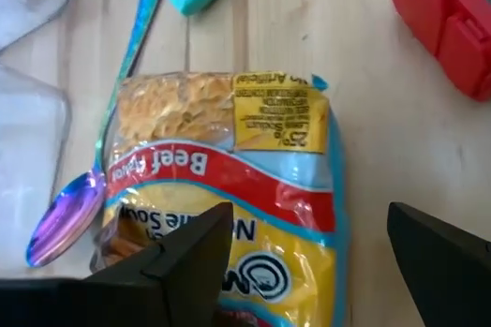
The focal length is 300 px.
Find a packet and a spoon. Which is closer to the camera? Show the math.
Packet: at (229, 138), depth ≈ 12.1 cm
Spoon: at (77, 204), depth ≈ 19.0 cm
Compare the depths: 12.1 < 19.0
Closer to the camera: packet
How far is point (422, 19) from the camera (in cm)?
11.8
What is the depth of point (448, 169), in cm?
12.7
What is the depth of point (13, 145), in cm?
25.7
